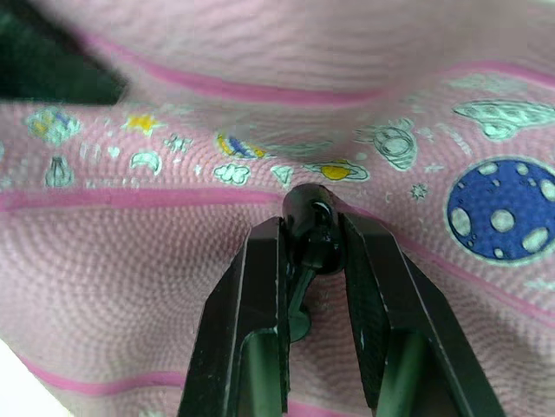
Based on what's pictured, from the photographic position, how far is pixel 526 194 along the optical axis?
0.254 feet

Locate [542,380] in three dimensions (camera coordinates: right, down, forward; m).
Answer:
(0.060, 0.039, 0.076)

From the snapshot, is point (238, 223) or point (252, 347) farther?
point (238, 223)

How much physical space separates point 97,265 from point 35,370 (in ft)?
0.097

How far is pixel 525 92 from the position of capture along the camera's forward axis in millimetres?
76

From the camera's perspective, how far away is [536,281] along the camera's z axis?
75 millimetres

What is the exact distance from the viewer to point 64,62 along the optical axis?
0.202 ft

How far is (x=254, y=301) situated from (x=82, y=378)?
4.8cm

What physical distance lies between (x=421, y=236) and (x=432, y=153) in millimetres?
23

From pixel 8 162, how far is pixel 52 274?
0.025 m

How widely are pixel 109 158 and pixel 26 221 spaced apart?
0.022 m

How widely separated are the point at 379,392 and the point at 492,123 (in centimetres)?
6.7

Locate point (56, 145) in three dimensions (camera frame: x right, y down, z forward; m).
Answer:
(-0.049, -0.013, 0.074)

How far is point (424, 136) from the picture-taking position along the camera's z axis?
3.51 inches

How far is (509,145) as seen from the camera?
0.265 ft

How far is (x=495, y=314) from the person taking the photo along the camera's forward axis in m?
0.081

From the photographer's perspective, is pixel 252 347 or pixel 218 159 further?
pixel 218 159

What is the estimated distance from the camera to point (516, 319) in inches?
3.08

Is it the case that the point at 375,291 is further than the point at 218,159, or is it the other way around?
the point at 218,159

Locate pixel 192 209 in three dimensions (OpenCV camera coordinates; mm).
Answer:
(-23, 1, 94)

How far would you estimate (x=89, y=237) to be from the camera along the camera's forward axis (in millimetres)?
75
